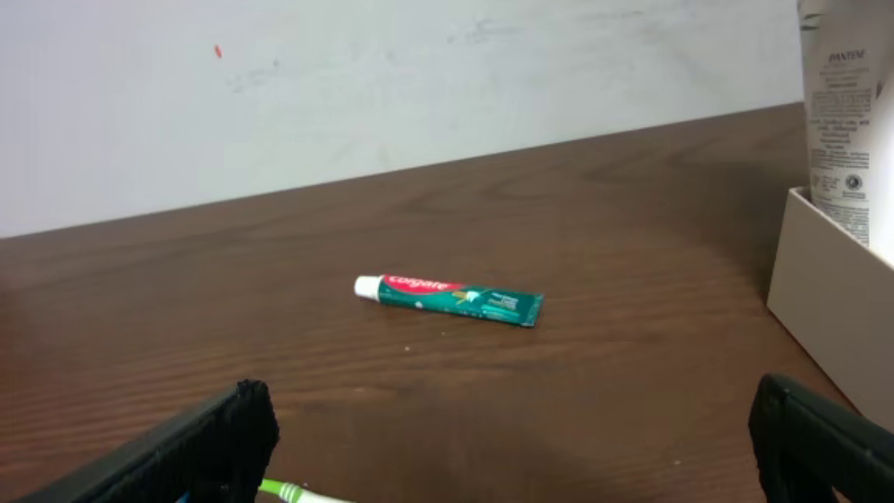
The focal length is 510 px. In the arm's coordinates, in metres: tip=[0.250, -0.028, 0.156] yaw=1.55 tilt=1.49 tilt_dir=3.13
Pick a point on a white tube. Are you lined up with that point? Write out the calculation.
White tube: at (866, 27)
Where the gripper would land if lowered vertically: below the picture
Gap right in the picture ≈ 0.167 m
Gap up in the picture ≈ 0.171 m
Picture right, in the arm's axes = (cos(yaw), sin(yaw)) = (cos(1.55), sin(1.55)) = (0.021, 1.000)
Picture up, in the arm's axes = (-sin(yaw), cos(yaw)) = (-1.000, 0.021)
Move = gap right × picture right + gap up × picture up = 0.167 × (0.021, 1.000) + 0.171 × (-1.000, 0.021) = (-0.167, 0.171) m
Target = tip + move = (0.250, -0.028) + (-0.167, 0.171) = (0.083, 0.143) m
Length of the move = √((-0.167)² + 0.171²) = 0.239 m
Lined up (within 0.02 m)? 0.239 ≥ 0.02, so no
